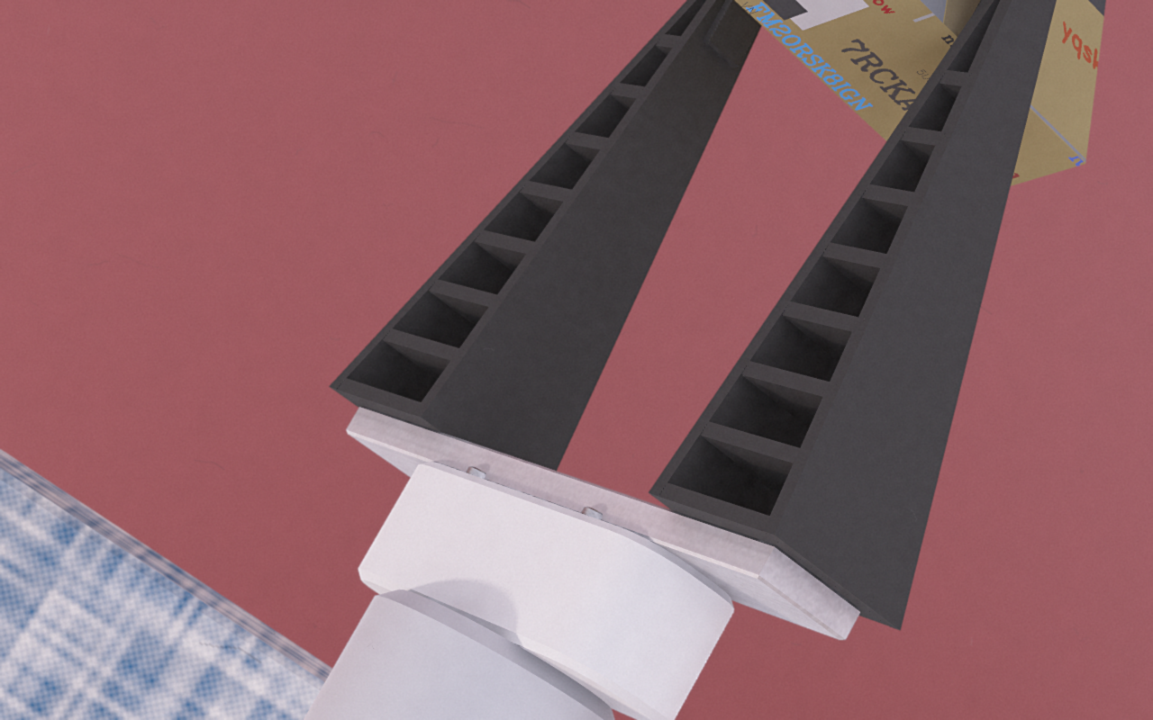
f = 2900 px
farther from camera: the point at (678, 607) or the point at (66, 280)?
Of the point at (678, 607) and the point at (66, 280), the more remote from the camera is the point at (66, 280).
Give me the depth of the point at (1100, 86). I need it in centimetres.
From where the picture was taken, the point at (1100, 86) is about 135.0 centimeters away.
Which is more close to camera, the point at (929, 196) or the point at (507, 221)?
Looking at the point at (929, 196) and the point at (507, 221), what sits nearer the lens is the point at (929, 196).
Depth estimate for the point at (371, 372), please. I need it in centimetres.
The camera is separated from the point at (371, 372) by 54.2 centimeters.
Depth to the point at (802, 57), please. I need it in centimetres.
The point at (802, 57) sits 50.4 centimeters from the camera.
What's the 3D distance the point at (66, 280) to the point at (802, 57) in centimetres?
The actual distance between the point at (66, 280) and the point at (802, 57) is close to 89.2 centimeters.
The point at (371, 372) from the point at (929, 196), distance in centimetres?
Taking depth into account, the point at (371, 372) and the point at (929, 196) are 12.4 centimeters apart.
